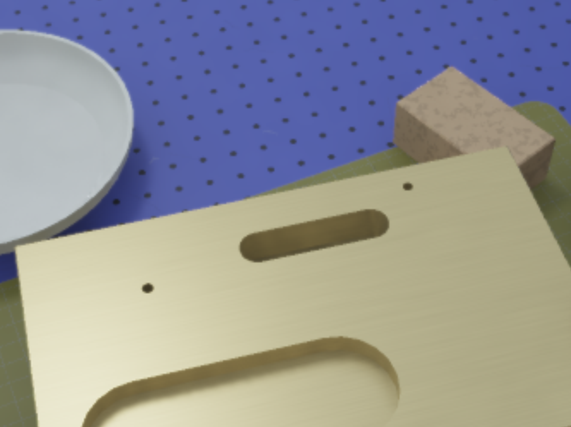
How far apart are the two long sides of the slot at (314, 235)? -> 1.5 centimetres
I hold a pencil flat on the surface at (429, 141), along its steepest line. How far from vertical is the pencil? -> 1°
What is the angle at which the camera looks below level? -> 50°
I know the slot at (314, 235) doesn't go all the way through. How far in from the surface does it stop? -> 1.6 centimetres
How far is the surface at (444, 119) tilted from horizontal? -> 0°
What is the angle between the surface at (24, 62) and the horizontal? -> 47°
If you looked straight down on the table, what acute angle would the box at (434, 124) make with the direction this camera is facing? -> 39°
